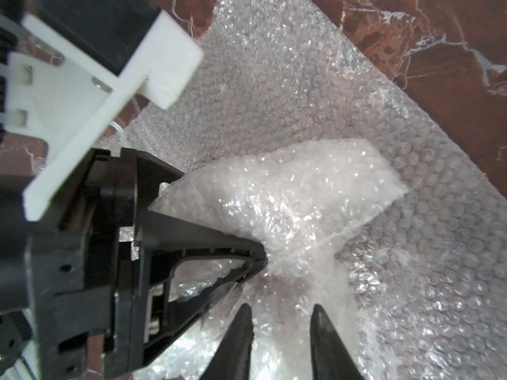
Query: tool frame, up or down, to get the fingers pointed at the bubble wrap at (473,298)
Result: Down
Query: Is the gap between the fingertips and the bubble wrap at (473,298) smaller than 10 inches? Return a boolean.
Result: True
